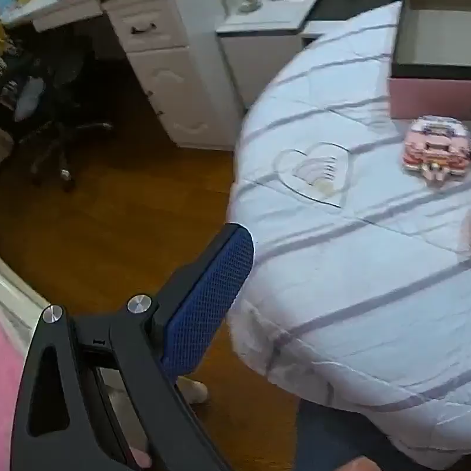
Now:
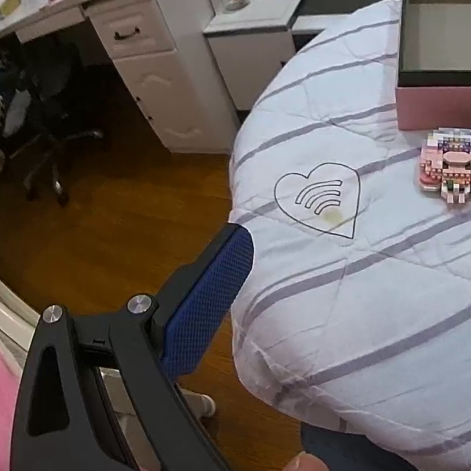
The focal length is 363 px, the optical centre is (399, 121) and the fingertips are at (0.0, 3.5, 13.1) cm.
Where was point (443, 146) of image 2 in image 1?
[427, 131]
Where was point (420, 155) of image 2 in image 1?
[406, 138]
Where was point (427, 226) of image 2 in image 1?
[407, 199]
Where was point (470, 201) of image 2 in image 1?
[449, 181]
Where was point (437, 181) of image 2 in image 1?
[419, 161]
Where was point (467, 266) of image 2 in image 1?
[441, 236]
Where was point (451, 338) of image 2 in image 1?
[422, 298]
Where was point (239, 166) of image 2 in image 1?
[245, 144]
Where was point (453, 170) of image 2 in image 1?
[433, 151]
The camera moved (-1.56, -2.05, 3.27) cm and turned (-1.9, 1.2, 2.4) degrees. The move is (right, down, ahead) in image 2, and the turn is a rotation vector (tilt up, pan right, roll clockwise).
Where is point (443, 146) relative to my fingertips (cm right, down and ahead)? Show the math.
Same point in image 1: (427, 131)
Lens distortion: small
Without the rotation = (427, 131) rotated by (1.9, -1.2, -2.4) degrees = (419, 118)
Parallax in y = 118 − 146 = -28 px
Pixels from centre = 118 − 121 = -3 px
Depth = (focal length × move down − pixels from centre × move ahead) / parallax = (363 × (-2.05) − (-3) × 3.27) / (-28) = (-744.15 − (-9.81)) / (-28) = -734.34 / (-28) = 26.2 cm
Right of the camera = (x − centre x) × depth / focal length = (443 − 399) × 26.2 / 363 = 3.2 cm
Down from the camera = (y − centre y) × depth / focal length = (146 − 121) × 26.2 / 363 = 1.8 cm
From the fingertips = (right, down, depth) − fingertips = (3.2, 1.8, 26.2) − (0.0, 3.5, 13.1) = (3.2, -1.7, 13.1) cm
Between the fingers? no
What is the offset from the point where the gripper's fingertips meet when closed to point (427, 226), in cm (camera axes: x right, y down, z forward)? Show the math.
Same point in image 1: (407, 199)
Lens distortion: small
Without the rotation = (407, 199) rotated by (1.9, -1.2, -2.4) degrees = (402, 186)
Parallax in y = 186 − 226 = -40 px
Pixels from centre = 186 − 121 = 65 px
Depth = (focal length × move down − pixels from centre × move ahead) / parallax = (363 × (-2.05) − 65 × 3.27) / (-40) = (-744.15 − 212.55) / (-40) = -956.7 / (-40) = 23.9 cm
Right of the camera ≈ 1.9 cm
Down from the camera ≈ 7.1 cm
From the fingertips = (right, down, depth) − fingertips = (1.9, 7.1, 23.9) − (0.0, 3.5, 13.1) = (1.9, 3.6, 10.8) cm
Between the fingers? no
